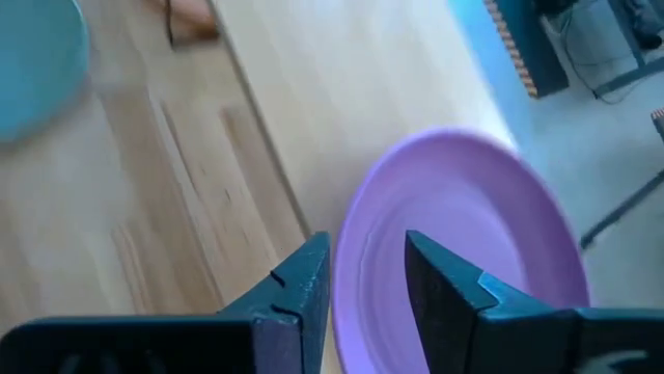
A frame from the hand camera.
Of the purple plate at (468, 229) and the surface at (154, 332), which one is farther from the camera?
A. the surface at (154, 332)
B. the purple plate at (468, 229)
B.
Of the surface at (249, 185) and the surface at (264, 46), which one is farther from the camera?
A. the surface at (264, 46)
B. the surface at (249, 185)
B.
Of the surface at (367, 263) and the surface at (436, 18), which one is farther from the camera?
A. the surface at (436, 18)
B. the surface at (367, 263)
A.
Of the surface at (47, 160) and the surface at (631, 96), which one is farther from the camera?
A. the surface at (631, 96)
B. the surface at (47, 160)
A.
